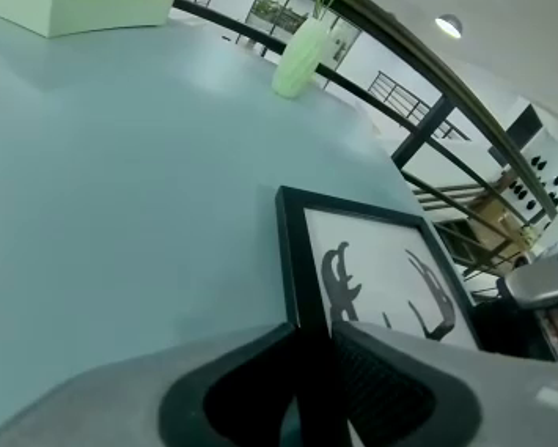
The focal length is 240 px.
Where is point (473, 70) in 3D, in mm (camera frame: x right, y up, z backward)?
(4004, 3243, -3418)

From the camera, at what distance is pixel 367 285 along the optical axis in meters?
0.149

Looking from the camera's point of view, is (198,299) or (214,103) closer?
(198,299)

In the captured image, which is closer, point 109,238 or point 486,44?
point 109,238

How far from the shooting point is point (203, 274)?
11.3 centimetres

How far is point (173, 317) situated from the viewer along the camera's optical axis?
9.5cm

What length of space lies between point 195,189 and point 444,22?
502.0cm

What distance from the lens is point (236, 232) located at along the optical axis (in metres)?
0.139

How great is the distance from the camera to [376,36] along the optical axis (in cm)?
52.8

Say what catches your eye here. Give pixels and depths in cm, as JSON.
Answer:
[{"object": "green plant", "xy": [310, 46], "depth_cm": 29.0}]

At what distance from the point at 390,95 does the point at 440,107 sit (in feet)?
17.494

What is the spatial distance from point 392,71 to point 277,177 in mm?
6523

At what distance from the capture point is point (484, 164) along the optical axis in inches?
96.09

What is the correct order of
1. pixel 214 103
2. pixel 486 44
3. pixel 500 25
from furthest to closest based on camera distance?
pixel 486 44, pixel 500 25, pixel 214 103

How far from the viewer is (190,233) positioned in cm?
12.4

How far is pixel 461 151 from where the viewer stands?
234.4 centimetres

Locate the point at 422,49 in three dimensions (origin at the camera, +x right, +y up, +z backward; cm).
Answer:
(41.2, 52.2, -52.7)

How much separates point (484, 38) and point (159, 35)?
555.5 cm
